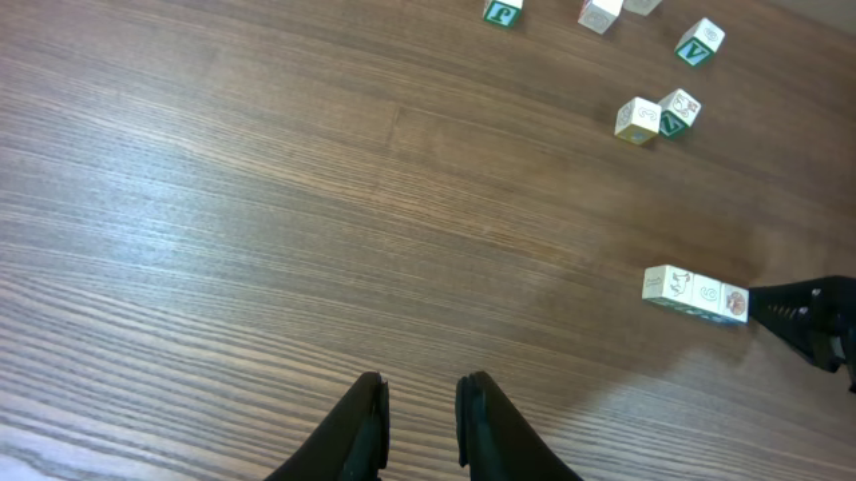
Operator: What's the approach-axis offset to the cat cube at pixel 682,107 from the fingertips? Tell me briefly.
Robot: 14.6 inches forward.
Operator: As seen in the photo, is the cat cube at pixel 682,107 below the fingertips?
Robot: No.
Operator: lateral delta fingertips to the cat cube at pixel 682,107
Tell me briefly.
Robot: Something like 9.8 inches to the right.
